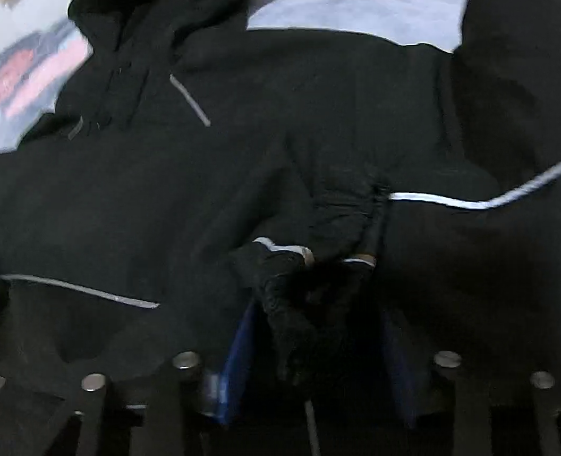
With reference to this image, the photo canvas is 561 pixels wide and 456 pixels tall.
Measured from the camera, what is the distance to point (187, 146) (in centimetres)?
19.0

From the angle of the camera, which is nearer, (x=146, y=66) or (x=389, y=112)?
(x=389, y=112)

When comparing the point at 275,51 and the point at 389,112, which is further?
the point at 275,51

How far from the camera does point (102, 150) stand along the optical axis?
230 millimetres

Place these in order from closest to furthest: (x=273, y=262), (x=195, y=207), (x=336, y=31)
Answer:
(x=273, y=262)
(x=195, y=207)
(x=336, y=31)

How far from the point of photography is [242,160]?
0.17 m

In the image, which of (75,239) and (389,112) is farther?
(75,239)

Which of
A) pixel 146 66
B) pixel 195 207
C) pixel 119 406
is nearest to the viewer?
pixel 119 406

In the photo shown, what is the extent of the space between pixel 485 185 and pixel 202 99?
0.615 ft

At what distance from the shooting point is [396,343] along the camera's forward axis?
0.299 ft

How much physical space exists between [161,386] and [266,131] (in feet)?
0.45

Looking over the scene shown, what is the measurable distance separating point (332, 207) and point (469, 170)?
73 mm

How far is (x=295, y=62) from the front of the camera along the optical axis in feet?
0.64

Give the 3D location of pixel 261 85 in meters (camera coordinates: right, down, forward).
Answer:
(-0.014, -0.092, 0.196)

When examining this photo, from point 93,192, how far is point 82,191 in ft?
0.06

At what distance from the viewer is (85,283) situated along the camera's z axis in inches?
6.66

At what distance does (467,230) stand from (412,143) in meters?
0.05

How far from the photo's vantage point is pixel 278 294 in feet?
0.41

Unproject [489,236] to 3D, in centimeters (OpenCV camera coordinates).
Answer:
(9.6, 0.5, 12.8)

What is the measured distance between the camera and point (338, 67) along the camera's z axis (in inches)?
7.17

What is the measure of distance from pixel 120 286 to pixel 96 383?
0.09 meters

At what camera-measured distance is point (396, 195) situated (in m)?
0.15

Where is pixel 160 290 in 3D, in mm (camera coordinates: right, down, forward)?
(-61, 31, 155)
